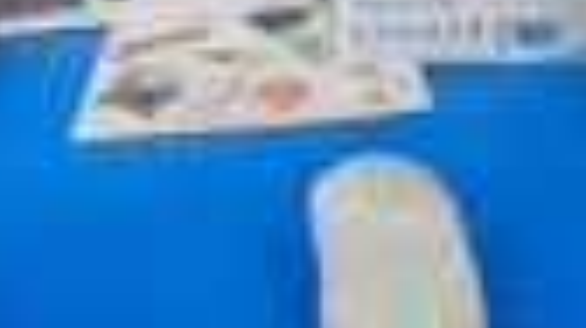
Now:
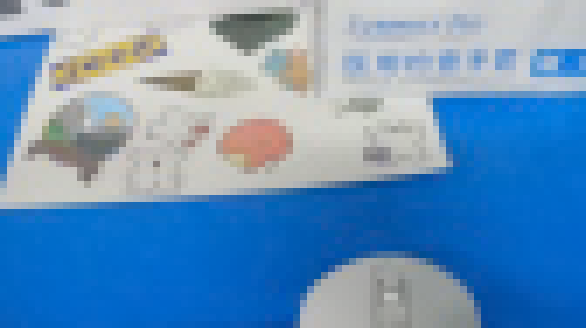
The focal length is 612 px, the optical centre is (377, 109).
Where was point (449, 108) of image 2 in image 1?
[433, 71]
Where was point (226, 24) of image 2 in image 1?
[257, 18]
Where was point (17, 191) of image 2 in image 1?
[87, 129]
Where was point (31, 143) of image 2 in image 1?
[98, 97]
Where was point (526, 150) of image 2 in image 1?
[494, 98]
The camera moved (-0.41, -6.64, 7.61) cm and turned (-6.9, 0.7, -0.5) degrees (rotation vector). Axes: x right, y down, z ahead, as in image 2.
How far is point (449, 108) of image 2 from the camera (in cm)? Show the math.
Same point in image 1: (433, 71)
Lens distortion: small
With the camera's turn undone = (433, 71) rotated by (6.9, -0.7, 0.5) degrees = (427, -3)
Disparity in y = -3 - 108 = -111 px
Pixels from centre = -3 - 109 = -112 px
Depth = (focal length × move down - pixels from centre × move ahead) / disparity = (612 × (-6.64) - (-112) × 7.61) / (-111) = (-4063.68 - (-852.32)) / (-111) = -3211.36 / (-111) = 28.9 cm
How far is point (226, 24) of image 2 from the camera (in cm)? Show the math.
Same point in image 1: (257, 18)
Lens distortion: small
With the camera's turn undone = (257, 18) rotated by (6.9, -0.7, 0.5) degrees = (247, -61)
Disparity in y = -61 - 24 = -85 px
Pixels from centre = -61 - 109 = -170 px
Depth = (focal length × move down - pixels from centre × move ahead) / disparity = (612 × (-6.64) - (-170) × 7.61) / (-85) = (-4063.68 - (-1293.7)) / (-85) = -2769.98 / (-85) = 32.6 cm
